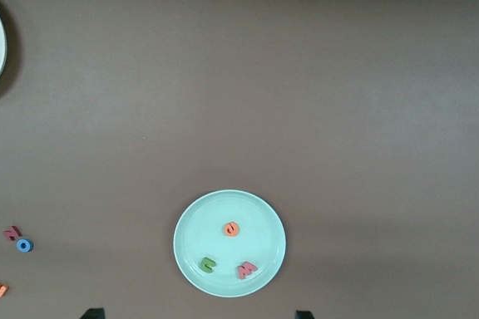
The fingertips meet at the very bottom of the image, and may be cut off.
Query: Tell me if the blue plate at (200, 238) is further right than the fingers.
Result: no
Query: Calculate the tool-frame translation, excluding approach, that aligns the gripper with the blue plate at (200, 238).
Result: left: 2.8 cm, then down: 5.9 cm
